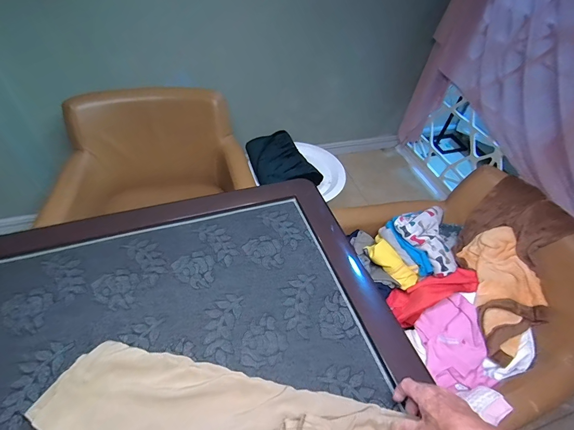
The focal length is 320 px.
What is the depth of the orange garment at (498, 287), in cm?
91.5
